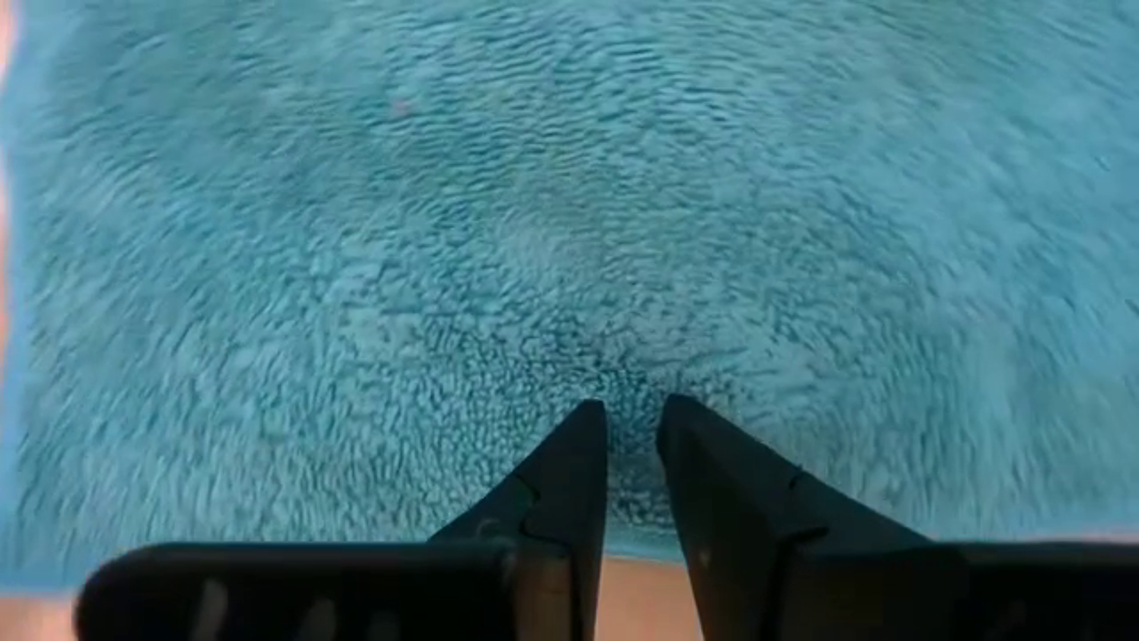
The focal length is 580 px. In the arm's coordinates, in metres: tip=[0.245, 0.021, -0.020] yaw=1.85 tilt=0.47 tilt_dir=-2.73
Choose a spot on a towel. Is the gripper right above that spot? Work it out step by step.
Towel: pixel (404, 221)
Going straight down, the gripper lands at: (627, 426)
Gap right in the image ≈ -0.042 m
Gap up in the image ≈ 0.039 m
Image right, in the arm's axes = (cos(yaw), sin(yaw)) = (cos(1.85), sin(1.85)) = (-0.276, 0.961)
Image up, in the arm's axes = (-sin(yaw), cos(yaw)) = (-0.961, -0.276)
Move = gap right × image right + gap up × image up = -0.042 × (-0.276, 0.961) + 0.039 × (-0.961, -0.276) = (-0.026, -0.051) m
New position = tip + move = (0.245, 0.021) + (-0.026, -0.051) = (0.219, -0.030) m
Length of the move = √((-0.026)² + (-0.051)²) = 0.057 m
Lined up (within 0.02 m)? 0.057 ≥ 0.02, so no
